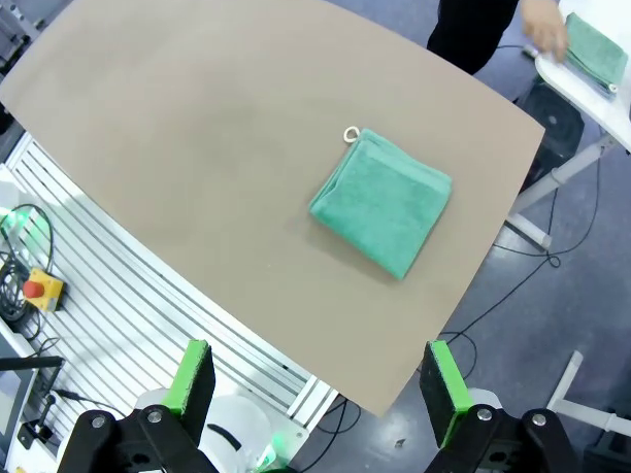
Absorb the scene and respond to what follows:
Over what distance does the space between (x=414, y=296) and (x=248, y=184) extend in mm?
314

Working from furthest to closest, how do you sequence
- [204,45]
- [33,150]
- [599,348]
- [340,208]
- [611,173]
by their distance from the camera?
1. [611,173]
2. [599,348]
3. [33,150]
4. [204,45]
5. [340,208]

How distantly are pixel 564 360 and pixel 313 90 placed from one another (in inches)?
60.20

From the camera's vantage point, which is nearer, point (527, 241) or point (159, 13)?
point (159, 13)

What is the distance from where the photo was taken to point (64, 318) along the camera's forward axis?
69.3cm

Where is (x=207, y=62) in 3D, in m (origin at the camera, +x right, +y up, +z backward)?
(-0.210, 0.338, -0.652)

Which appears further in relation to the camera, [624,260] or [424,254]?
[624,260]

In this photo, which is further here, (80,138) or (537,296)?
(537,296)

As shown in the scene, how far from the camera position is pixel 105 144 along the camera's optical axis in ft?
2.047

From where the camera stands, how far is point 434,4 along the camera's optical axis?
1741 mm

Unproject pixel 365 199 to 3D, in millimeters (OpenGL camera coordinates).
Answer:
(74, 55, -551)

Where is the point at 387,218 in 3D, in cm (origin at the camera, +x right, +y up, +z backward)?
(10.6, 2.6, -54.5)

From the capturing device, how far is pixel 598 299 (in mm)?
1368

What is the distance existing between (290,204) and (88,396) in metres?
0.610

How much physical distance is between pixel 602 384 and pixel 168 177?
191.3 centimetres

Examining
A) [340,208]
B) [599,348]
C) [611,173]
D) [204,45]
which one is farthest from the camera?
[611,173]

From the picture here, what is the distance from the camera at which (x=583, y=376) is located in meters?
1.300

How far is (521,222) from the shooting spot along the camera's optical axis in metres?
1.428

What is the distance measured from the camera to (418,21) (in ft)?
5.614

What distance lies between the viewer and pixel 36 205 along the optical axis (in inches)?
29.61

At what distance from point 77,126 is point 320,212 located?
54.4cm

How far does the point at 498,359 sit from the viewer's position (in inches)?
53.32

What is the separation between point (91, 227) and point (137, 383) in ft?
1.170
